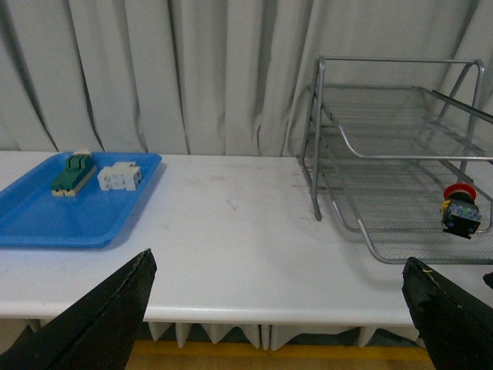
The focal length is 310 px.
Relative to my fingertips, how far to the side is the button located at (461, 210)? Answer: Something like 0.27 m right.
How far in front of the end effector tip, along its axis, is the button located at (461, 210)? Answer: It's 0.25 m.
